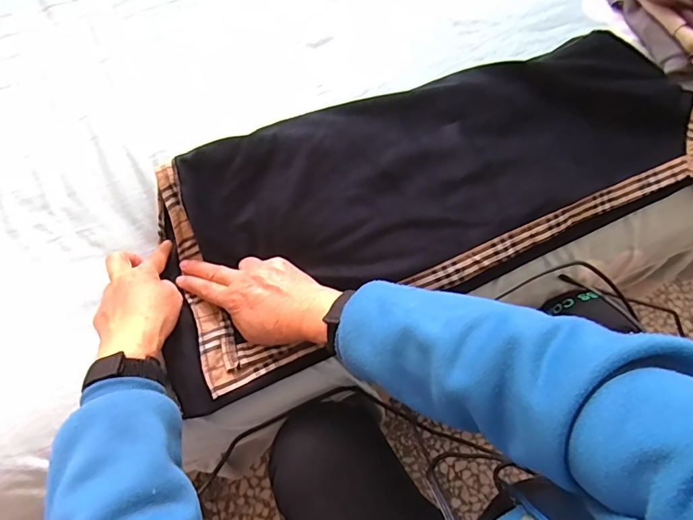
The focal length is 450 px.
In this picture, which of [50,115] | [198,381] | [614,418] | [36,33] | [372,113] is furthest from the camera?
[36,33]

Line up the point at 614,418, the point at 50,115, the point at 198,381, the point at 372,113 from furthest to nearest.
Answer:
1. the point at 50,115
2. the point at 372,113
3. the point at 198,381
4. the point at 614,418

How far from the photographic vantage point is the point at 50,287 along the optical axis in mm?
488

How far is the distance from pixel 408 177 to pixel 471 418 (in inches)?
9.86

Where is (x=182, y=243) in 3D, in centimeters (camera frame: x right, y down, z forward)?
(-17.9, -1.8, 50.1)

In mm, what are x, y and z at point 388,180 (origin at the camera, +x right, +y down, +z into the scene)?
(44, -84, 469)

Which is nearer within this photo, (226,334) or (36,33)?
(226,334)

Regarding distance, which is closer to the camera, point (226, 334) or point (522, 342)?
point (522, 342)

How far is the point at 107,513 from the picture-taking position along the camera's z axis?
0.955 ft

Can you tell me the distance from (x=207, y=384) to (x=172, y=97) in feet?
1.184

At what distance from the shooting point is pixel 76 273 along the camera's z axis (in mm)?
493

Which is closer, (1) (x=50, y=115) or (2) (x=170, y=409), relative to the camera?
(2) (x=170, y=409)

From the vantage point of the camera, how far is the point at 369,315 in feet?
1.232

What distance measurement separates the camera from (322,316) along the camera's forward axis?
0.418 meters

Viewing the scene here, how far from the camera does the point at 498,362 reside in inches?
11.90

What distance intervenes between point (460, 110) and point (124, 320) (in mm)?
392

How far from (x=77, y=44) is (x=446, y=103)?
489mm

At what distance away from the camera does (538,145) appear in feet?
1.569

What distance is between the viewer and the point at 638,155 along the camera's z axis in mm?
504

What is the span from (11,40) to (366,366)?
63.0 centimetres

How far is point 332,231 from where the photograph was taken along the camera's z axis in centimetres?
47.5

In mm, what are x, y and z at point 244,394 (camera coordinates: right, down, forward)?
(-104, 137, 461)

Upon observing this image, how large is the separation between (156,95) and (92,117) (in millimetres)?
79
